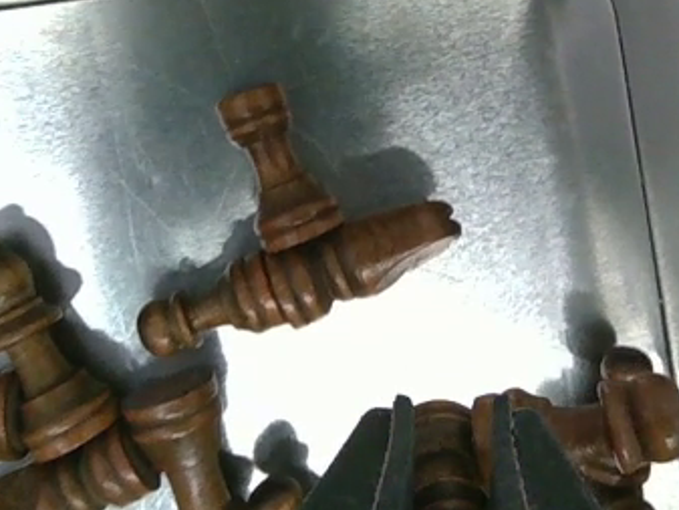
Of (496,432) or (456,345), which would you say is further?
(456,345)

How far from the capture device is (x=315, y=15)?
163 mm

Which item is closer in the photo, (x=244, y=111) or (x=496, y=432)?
(x=496, y=432)

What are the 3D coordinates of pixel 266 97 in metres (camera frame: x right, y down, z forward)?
(-0.014, -0.030, 0.154)

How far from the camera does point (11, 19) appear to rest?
6.29 inches

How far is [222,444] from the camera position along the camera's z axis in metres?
0.176

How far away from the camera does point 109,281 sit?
16.9 cm

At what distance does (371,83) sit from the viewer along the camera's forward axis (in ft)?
0.544

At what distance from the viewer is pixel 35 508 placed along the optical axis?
0.521 feet

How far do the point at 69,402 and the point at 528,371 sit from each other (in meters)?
0.094

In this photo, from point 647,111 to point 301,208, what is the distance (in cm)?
7.7

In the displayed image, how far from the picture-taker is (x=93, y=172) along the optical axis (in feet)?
0.543

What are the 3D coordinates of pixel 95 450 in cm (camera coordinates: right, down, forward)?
(-4.5, 3.6, 15.9)

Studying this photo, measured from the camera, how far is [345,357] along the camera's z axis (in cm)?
17.5

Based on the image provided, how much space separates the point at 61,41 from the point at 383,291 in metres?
0.082

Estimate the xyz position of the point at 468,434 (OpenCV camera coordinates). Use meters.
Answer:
(0.017, 0.024, 0.108)

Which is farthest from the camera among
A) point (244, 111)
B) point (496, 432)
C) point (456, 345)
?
point (456, 345)

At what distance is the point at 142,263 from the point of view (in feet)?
0.553

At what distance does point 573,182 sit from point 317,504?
0.120 meters

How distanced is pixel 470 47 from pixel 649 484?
0.358 feet

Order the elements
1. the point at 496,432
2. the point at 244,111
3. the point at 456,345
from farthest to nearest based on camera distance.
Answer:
the point at 456,345 → the point at 244,111 → the point at 496,432

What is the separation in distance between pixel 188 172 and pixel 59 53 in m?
0.034
